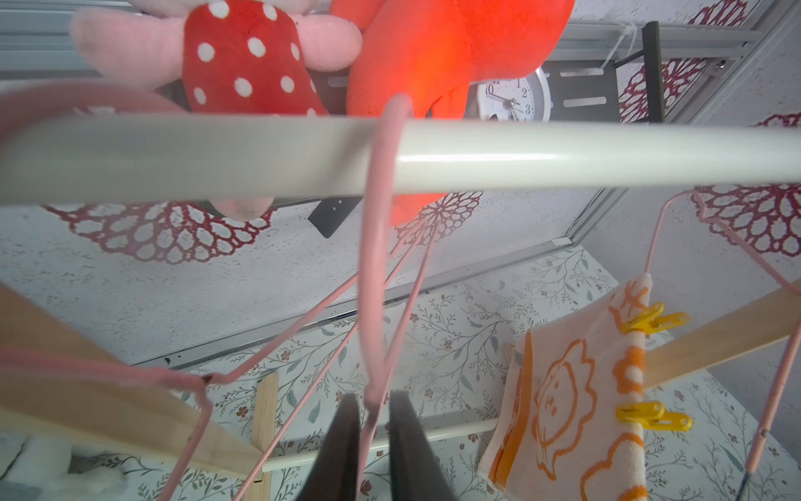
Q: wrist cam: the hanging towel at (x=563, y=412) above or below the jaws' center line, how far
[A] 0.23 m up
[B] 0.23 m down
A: B
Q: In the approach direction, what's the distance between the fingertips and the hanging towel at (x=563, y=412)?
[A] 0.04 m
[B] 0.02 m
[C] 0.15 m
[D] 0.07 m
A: C
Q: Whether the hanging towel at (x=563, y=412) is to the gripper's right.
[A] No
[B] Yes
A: B
